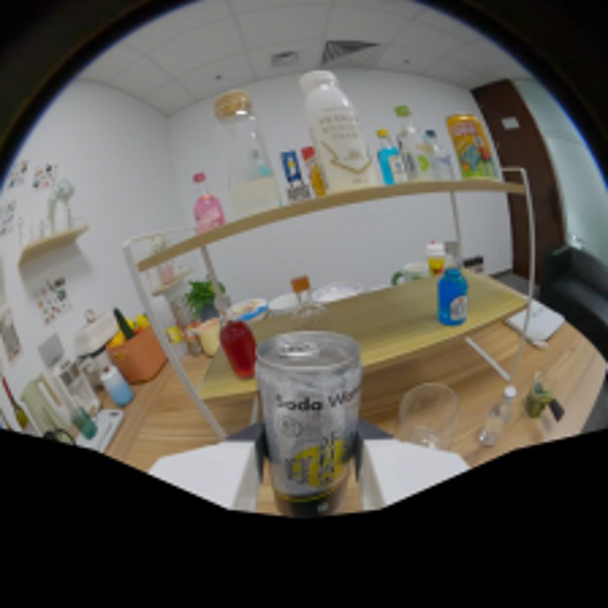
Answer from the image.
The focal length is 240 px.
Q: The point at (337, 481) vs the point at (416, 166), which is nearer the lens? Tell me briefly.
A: It looks like the point at (337, 481) is nearer.
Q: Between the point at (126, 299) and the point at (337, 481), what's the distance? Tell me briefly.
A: Estimated: 1.291 metres.
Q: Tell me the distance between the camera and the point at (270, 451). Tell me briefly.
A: Approximately 0.105 metres.
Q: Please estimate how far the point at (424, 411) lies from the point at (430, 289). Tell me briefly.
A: ~0.215 metres
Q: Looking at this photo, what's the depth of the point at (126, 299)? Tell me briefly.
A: I'd estimate 0.975 metres.
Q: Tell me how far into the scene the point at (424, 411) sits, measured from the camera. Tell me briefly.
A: It's roughly 0.229 metres from the lens.
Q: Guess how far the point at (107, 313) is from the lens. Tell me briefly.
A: Approximately 0.639 metres.
